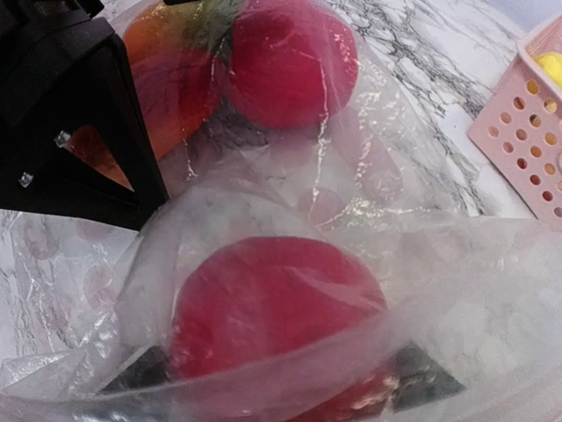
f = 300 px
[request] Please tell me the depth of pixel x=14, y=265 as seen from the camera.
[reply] 5.3 in
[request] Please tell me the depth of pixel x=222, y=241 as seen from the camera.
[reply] 5.9 in
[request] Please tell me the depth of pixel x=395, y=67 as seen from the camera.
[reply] 8.5 in
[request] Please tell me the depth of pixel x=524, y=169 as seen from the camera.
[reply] 6.0 in
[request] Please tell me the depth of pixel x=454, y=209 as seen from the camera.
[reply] 6.5 in
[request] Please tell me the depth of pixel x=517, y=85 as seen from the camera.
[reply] 5.0 in
